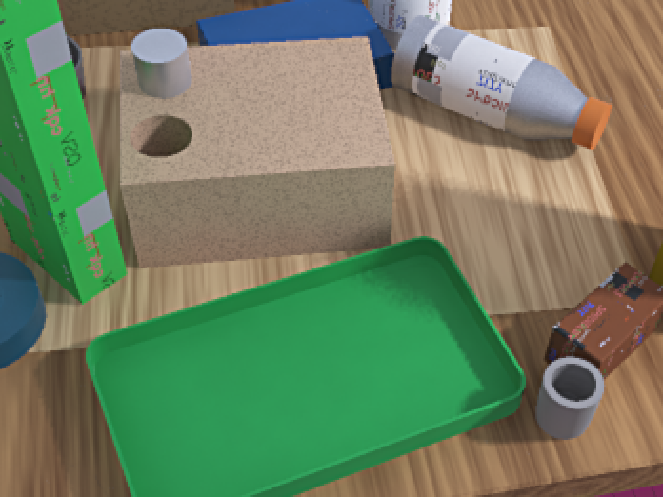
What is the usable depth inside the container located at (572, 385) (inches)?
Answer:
1.0 inches
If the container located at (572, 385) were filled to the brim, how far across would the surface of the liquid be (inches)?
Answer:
0.9 inches
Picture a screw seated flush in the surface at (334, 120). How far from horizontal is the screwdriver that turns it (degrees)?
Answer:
90°
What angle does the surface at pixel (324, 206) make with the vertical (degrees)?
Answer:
0°
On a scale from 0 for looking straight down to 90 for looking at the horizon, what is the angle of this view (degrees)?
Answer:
41°
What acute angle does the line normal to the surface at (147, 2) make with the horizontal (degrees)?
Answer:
0°
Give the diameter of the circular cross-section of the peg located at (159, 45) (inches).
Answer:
1.2 inches
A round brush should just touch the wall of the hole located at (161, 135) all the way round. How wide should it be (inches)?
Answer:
1.3 inches
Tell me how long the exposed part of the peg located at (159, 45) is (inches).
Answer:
1.0 inches
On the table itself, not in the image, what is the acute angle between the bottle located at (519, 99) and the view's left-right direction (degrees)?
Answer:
31°
